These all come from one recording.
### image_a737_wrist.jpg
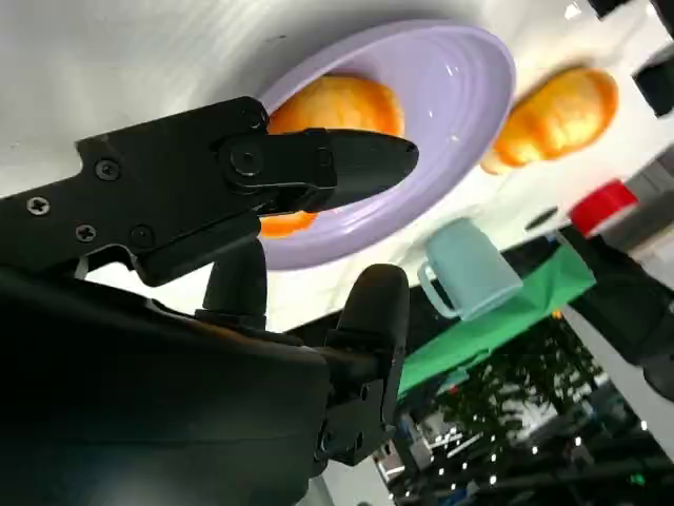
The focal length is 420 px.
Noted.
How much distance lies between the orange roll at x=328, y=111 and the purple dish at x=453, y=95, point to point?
~109 millimeters
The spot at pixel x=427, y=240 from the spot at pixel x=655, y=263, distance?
~1599 millimeters
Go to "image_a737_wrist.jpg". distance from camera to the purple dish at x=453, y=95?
~251 millimeters
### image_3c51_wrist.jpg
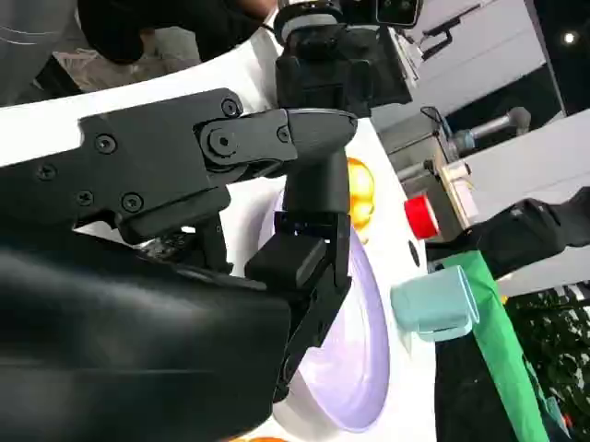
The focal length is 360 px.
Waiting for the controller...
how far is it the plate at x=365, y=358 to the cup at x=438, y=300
~186 millimeters
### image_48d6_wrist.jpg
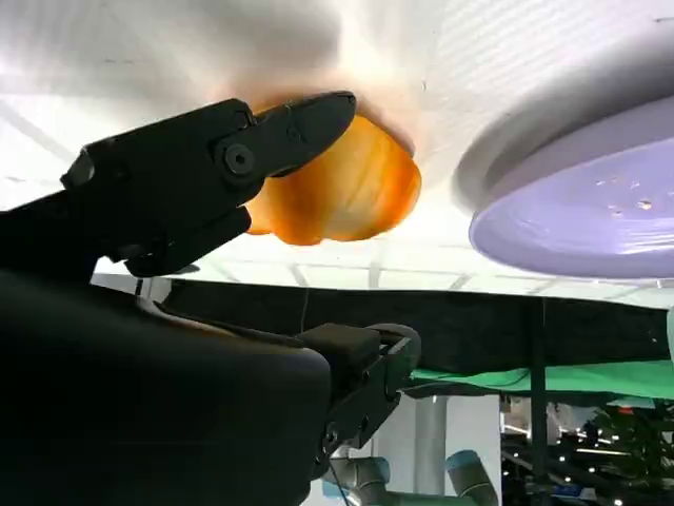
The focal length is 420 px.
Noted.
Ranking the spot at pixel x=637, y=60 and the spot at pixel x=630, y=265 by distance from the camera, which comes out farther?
The spot at pixel x=630, y=265
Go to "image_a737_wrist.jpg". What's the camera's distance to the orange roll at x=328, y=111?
~179 millimeters
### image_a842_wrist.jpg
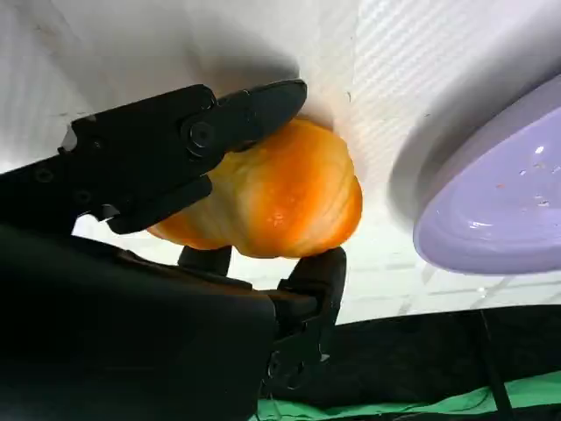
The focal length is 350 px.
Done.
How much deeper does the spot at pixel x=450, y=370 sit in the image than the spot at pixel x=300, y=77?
~537 millimeters
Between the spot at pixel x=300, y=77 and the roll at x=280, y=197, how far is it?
~42 millimeters
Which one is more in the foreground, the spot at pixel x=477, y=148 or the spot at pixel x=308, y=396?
The spot at pixel x=477, y=148
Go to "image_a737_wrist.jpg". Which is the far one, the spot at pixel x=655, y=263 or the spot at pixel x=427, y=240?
The spot at pixel x=655, y=263
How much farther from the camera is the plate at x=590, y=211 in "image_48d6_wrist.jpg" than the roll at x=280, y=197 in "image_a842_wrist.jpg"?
101 millimeters
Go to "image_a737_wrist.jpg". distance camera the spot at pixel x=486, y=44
~204 millimeters
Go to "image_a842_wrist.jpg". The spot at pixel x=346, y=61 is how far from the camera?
~114 millimeters
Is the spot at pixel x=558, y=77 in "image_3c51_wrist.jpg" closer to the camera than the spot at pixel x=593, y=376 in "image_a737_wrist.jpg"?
Yes
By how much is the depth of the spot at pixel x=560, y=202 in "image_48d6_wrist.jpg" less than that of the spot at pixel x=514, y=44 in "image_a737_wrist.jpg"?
36 millimeters
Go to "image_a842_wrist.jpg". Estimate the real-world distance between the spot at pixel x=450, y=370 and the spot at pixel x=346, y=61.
~715 millimeters
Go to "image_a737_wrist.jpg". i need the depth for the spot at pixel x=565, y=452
~3866 millimeters
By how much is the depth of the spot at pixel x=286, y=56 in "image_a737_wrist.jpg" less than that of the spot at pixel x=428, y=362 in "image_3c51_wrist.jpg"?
350 millimeters
